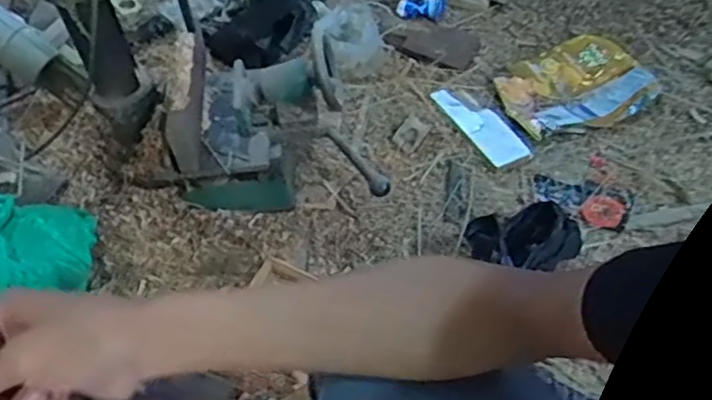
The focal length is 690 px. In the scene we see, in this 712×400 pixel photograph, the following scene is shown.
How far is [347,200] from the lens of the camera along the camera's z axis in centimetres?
114.5

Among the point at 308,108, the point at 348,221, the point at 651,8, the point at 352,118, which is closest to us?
the point at 308,108

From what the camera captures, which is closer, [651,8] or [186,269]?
[186,269]

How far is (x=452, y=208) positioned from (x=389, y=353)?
73.9cm

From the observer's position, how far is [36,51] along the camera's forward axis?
1210 millimetres

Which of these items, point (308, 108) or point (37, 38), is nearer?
point (308, 108)

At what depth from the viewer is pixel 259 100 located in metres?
1.011

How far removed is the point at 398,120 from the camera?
126.5cm

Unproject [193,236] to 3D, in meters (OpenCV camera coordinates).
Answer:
(-0.251, 0.056, 1.062)

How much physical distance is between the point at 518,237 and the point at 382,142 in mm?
340

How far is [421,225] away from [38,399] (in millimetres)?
804

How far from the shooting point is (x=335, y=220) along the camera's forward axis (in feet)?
3.658

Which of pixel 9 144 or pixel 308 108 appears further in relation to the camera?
pixel 9 144

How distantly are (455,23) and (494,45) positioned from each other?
0.110m

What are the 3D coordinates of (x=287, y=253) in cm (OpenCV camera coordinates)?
(-10.6, 8.4, 107.1)

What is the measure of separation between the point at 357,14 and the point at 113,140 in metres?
0.561

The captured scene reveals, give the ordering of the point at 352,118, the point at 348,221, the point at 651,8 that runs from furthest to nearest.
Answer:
the point at 651,8 → the point at 352,118 → the point at 348,221

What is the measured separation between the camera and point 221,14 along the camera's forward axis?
4.643ft

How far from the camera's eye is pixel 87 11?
0.894m

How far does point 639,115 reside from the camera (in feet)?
4.080

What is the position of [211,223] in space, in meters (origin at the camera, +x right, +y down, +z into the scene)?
(-0.224, 0.037, 1.069)

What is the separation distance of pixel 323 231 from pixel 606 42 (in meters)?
0.698

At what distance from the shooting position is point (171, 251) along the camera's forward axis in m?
1.055
